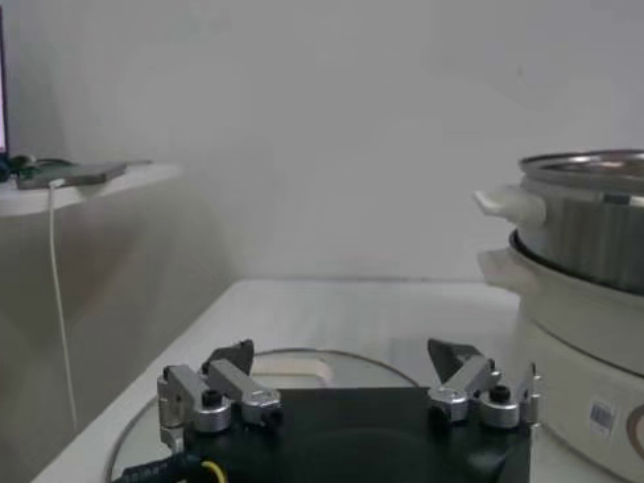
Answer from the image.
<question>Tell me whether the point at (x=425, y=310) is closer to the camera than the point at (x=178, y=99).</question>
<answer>yes</answer>
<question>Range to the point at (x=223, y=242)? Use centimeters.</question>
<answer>77.1 cm</answer>
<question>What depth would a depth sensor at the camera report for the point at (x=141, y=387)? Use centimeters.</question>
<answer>45.5 cm</answer>
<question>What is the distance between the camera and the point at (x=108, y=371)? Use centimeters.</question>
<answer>88.4 cm</answer>
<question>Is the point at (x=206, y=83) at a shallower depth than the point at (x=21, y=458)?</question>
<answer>yes</answer>
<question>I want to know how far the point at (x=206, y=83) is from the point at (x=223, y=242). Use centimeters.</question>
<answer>26.6 cm</answer>
